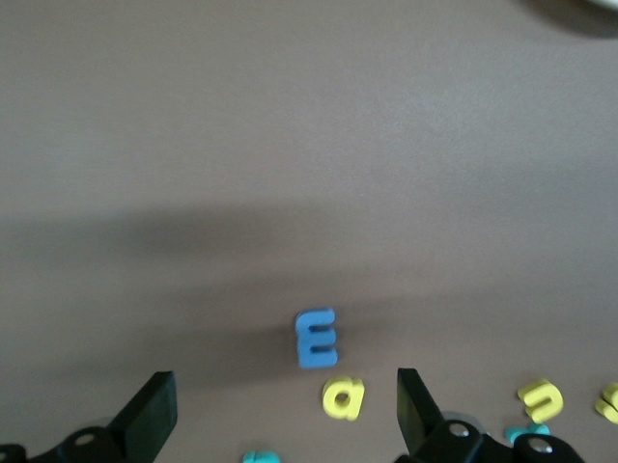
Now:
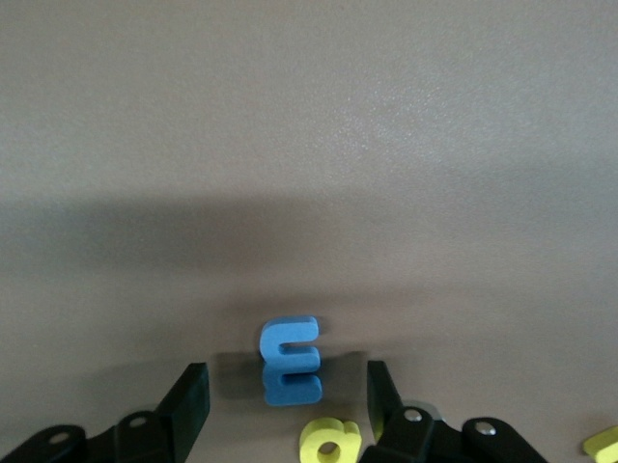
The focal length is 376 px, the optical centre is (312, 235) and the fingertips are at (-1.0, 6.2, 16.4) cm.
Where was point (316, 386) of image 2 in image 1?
[333, 353]
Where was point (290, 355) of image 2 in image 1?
[316, 334]
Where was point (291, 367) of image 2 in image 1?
[316, 342]
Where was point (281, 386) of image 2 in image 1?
[310, 354]
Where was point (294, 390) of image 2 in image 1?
[318, 356]
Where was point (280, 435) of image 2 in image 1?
[307, 381]
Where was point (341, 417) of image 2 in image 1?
[351, 375]
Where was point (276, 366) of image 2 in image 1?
[306, 340]
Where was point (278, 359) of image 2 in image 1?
[307, 336]
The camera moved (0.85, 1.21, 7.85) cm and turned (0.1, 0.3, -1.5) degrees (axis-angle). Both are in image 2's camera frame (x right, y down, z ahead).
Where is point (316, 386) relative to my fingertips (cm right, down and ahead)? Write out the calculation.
In image 1: (333, 353)
Lens distortion: small
With the camera's turn undone = (333, 353) rotated by (-0.1, -0.3, 1.5) degrees = (328, 354)
Disparity in y = 354 - 386 = -32 px
Pixels from centre = 354 - 235 = 119 px
Depth = (focal length * move down - pixels from centre * move ahead) / disparity = (376 * 1.21 - 119 * 7.85) / (-32) = (454.96 - 934.15) / (-32) = -479.19 / (-32) = 15.0 cm
Right of the camera = (x - centre x) * depth / focal length = (316 - 312) * 15.0 / 376 = 0.2 cm
Down from the camera = (y - centre y) * depth / focal length = (386 - 235) * 15.0 / 376 = 6.0 cm
From the fingertips = (right, down, depth) - fingertips = (0.2, 6.0, 15.0) - (-1.0, 6.2, 16.4) = (1.2, -0.2, -1.4) cm
Would the fingertips close on that exact spot? yes
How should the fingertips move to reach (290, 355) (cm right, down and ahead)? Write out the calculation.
In image 1: (316, 334)
Lens distortion: small
With the camera's turn undone = (316, 334) rotated by (-0.1, -0.3, 1.5) degrees = (311, 335)
Disparity in x = 311 - 290 = 21 px
Pixels from centre = 311 - 312 = -1 px
Depth = (focal length * move right - pixels from centre * move ahead) / disparity = (376 * 0.85 - (-1) * 7.85) / 21 = (319.6 - (-7.85)) / 21 = 327.45 / 21 = 15.6 cm
Right of the camera = (x - centre x) * depth / focal length = (290 - 312) * 15.6 / 376 = -0.9 cm
Down from the camera = (y - centre y) * depth / focal length = (355 - 235) * 15.6 / 376 = 5.0 cm
From the fingertips = (right, down, depth) - fingertips = (-0.9, 5.0, 15.6) - (-1.0, 6.2, 16.4) = (0.1, -1.2, -0.8) cm
Would the fingertips close on that exact spot? maybe
